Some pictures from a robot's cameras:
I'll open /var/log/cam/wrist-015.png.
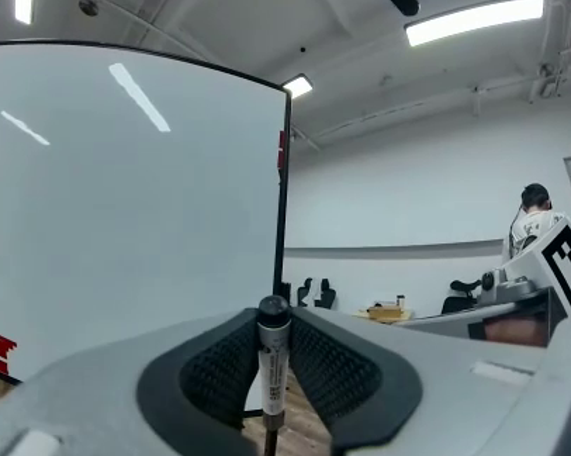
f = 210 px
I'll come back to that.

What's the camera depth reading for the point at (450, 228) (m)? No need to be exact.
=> 2.1 m.
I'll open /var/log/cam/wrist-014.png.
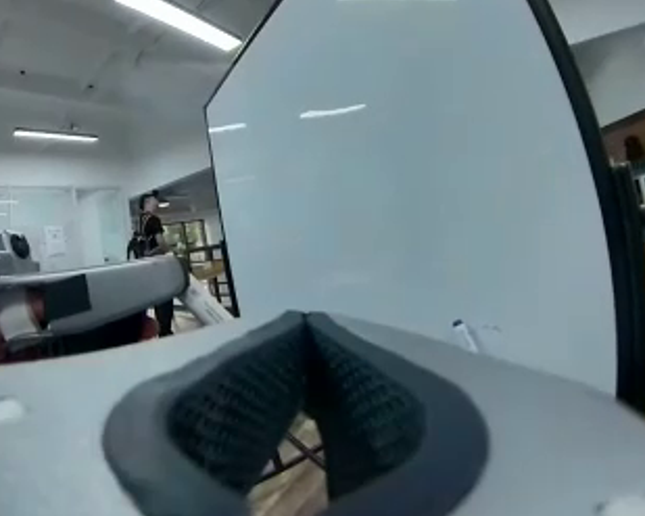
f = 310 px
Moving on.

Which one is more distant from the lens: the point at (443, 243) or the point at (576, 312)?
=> The point at (443, 243).
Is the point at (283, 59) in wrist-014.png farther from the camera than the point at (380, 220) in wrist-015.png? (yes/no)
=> No.
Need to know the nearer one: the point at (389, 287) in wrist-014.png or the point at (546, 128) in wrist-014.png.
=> The point at (546, 128) in wrist-014.png.
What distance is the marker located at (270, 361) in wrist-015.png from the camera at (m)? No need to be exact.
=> 0.1 m.
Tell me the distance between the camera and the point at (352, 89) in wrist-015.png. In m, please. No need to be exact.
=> 2.4 m.
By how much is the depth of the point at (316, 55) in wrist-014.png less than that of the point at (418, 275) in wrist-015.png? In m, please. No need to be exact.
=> 1.7 m.
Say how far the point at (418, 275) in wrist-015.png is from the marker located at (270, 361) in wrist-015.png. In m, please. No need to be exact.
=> 2.7 m.
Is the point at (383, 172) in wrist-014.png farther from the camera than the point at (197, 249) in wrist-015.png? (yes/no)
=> Yes.
